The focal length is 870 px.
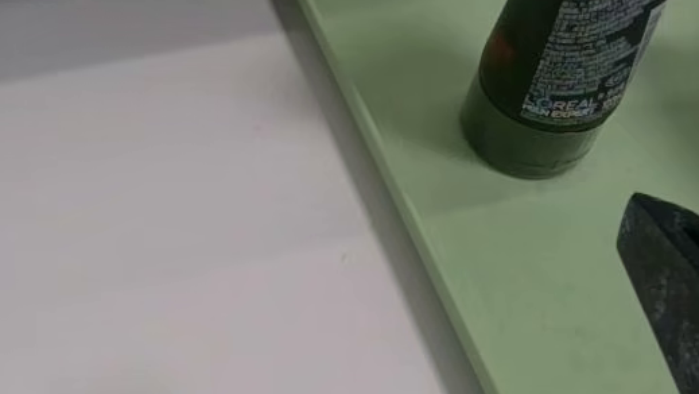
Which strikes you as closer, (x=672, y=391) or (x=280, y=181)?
(x=672, y=391)

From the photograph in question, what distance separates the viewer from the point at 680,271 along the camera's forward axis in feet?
0.375

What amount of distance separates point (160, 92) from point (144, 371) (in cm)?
11.4

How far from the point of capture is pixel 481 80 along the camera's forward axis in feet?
1.009

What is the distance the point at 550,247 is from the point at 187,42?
156mm

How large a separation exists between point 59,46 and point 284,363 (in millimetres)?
156

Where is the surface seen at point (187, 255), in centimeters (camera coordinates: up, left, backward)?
(-1.9, 5.3, -27.9)

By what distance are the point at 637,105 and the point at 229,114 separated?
6.20 inches

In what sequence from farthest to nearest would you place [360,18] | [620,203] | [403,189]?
1. [360,18]
2. [620,203]
3. [403,189]

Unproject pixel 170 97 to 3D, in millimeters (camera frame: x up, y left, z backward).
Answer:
(37, 67, -319)

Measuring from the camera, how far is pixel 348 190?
1.008 ft

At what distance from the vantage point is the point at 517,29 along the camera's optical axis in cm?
27.6

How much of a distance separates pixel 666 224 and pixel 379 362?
0.158 m

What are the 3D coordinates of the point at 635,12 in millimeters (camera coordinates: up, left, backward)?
(54, -84, -275)

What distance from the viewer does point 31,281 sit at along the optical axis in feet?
0.863

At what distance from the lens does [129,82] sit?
0.321 metres

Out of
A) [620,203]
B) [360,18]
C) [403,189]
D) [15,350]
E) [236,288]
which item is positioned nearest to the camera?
[15,350]

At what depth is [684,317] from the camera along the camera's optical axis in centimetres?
11.4

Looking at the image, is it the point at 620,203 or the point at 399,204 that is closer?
the point at 399,204

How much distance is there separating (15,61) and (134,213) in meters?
0.085

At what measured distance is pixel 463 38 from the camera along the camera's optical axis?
0.359 metres

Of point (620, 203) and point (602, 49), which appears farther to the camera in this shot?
point (620, 203)

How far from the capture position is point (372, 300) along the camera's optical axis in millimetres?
282
